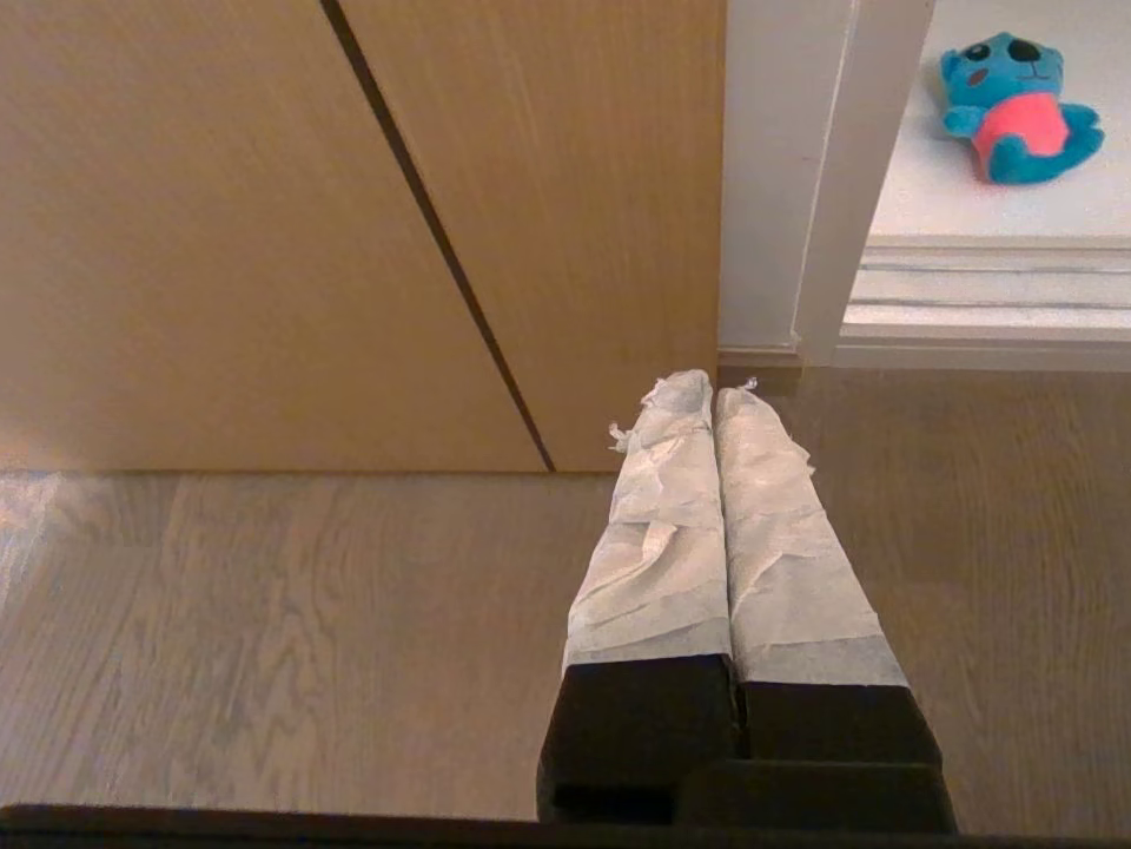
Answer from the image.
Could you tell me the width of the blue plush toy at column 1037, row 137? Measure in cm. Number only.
10.6
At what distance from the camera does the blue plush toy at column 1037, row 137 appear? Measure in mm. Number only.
703
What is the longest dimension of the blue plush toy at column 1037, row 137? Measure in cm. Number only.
15.2
